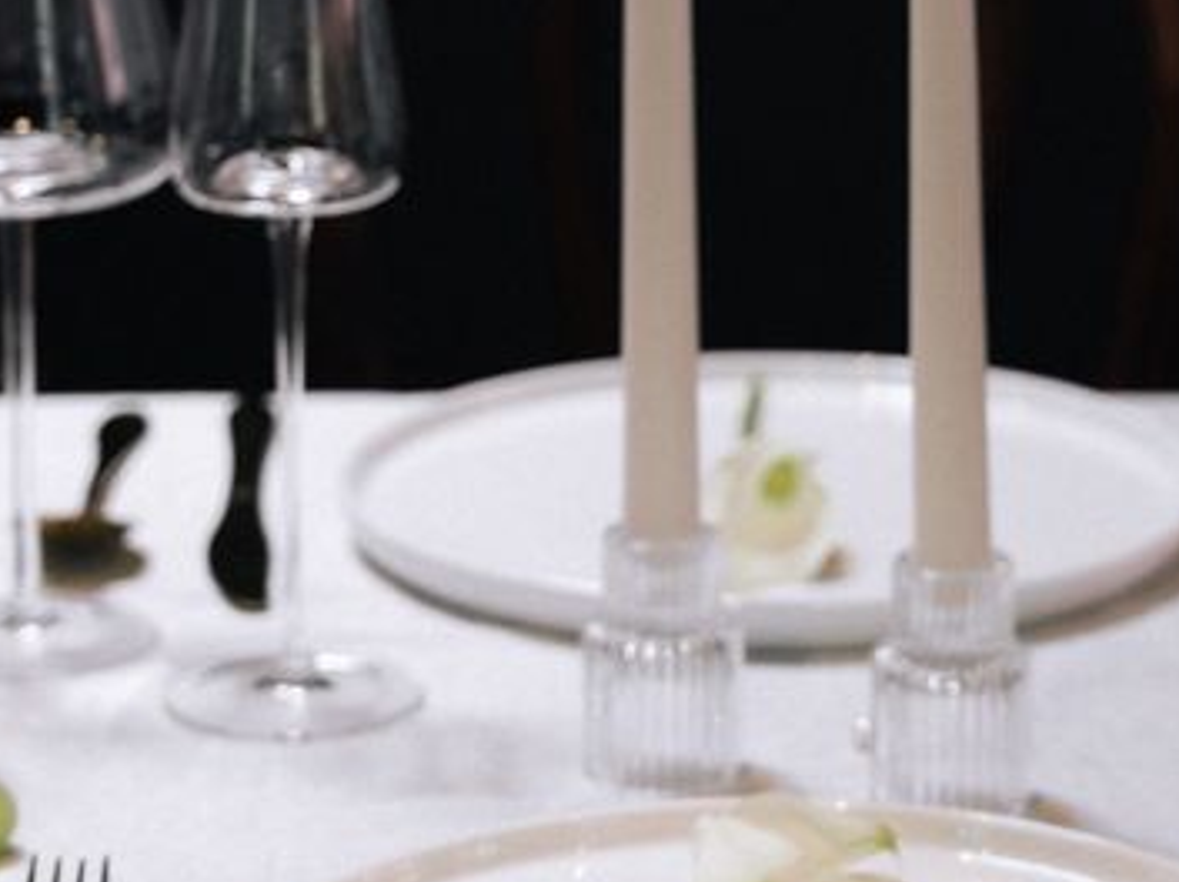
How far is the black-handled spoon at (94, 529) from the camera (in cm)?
148.0
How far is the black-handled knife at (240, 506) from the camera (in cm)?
149.4
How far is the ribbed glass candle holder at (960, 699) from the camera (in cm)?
121.5
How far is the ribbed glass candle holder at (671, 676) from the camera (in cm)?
124.7
